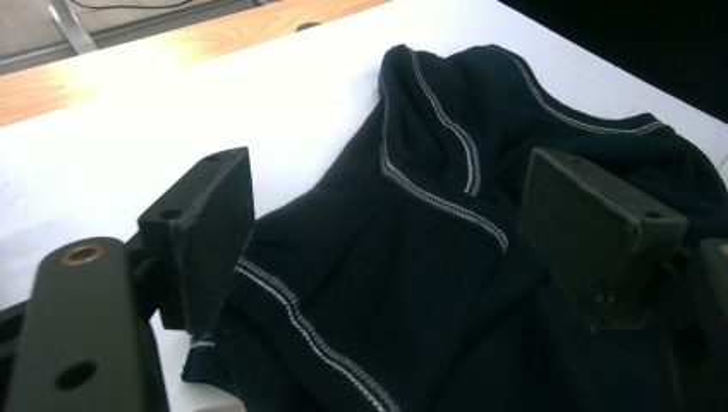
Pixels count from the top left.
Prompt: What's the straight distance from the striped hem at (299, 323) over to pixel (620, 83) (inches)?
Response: 17.8 in.

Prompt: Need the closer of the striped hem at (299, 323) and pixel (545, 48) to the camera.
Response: The striped hem at (299, 323).

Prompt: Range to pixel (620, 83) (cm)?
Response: 42.7 cm.

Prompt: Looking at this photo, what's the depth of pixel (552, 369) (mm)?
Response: 208 mm.

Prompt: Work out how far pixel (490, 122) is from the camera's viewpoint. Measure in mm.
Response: 330 mm.

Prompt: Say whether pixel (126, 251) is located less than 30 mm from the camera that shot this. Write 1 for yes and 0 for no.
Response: 0

